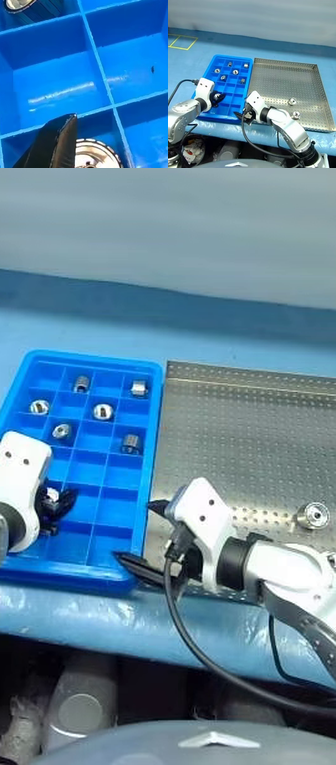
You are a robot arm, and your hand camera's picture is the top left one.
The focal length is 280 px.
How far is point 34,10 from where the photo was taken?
0.540 ft

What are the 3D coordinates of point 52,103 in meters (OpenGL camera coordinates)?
(-0.018, -0.012, -0.162)

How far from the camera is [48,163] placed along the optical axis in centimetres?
7.4

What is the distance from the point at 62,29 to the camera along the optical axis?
0.503 ft

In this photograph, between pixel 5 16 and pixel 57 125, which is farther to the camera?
pixel 5 16

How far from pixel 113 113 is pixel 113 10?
0.061 metres

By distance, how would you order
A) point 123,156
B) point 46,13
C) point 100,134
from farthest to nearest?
point 46,13 → point 100,134 → point 123,156

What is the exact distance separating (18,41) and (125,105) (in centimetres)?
7.0

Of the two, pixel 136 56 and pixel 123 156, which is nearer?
pixel 123 156

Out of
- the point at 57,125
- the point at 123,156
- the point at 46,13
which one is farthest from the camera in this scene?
the point at 46,13

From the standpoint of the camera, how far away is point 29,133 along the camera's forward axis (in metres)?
0.121

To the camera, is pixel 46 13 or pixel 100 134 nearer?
pixel 100 134

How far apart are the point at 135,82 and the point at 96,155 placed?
0.058 metres

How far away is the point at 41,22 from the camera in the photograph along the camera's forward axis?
146mm

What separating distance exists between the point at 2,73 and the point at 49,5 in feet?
0.168

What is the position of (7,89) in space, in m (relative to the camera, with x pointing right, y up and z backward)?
(-0.041, -0.003, -0.152)

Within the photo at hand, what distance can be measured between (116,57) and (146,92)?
3.0 cm

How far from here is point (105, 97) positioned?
0.448ft

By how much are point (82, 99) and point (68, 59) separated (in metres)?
0.029

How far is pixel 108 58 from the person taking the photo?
0.171 metres

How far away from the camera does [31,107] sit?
0.161m

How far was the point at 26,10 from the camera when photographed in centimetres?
16.3

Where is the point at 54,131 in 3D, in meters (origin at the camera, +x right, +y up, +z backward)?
(-0.009, -0.015, -0.089)
